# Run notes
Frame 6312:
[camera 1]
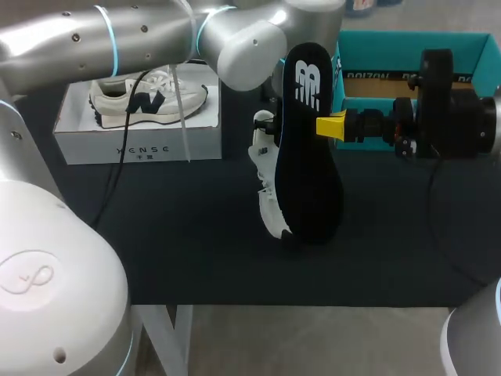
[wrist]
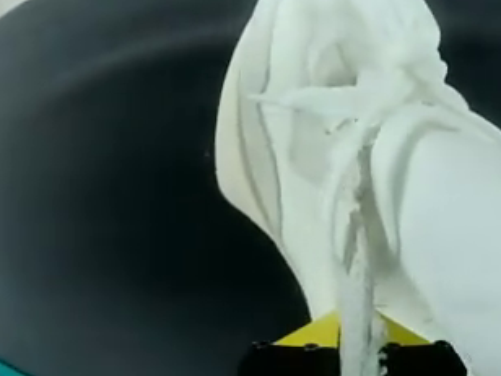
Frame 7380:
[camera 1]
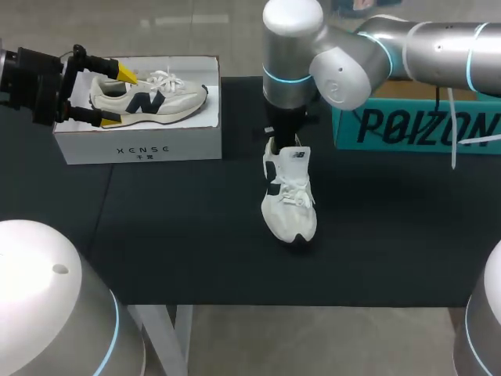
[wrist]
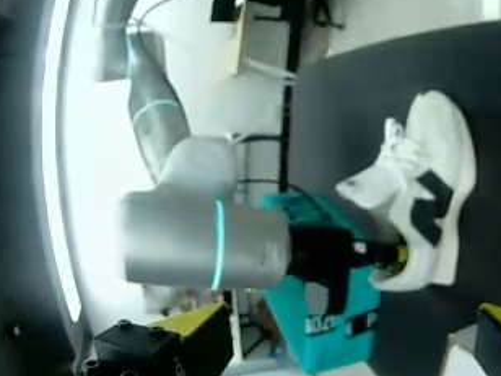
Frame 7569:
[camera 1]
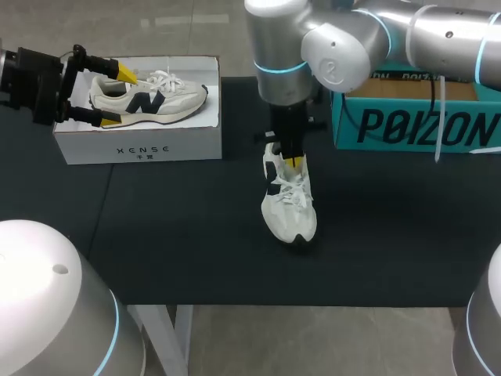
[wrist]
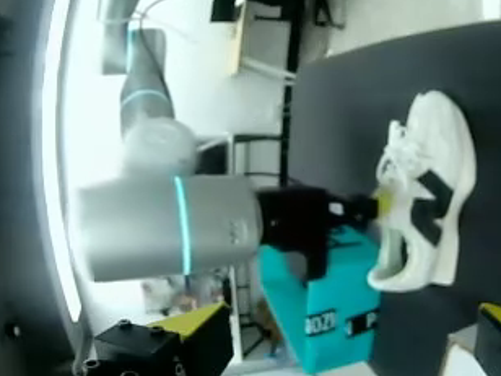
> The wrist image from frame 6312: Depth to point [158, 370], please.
approximately 24.4 cm
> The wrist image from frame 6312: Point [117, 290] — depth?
approximately 24.7 cm
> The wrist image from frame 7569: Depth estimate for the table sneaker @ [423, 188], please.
approximately 39.2 cm
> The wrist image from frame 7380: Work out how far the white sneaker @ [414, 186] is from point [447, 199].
approximately 5.0 cm
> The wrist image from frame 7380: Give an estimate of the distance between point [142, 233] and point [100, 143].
approximately 319.9 cm
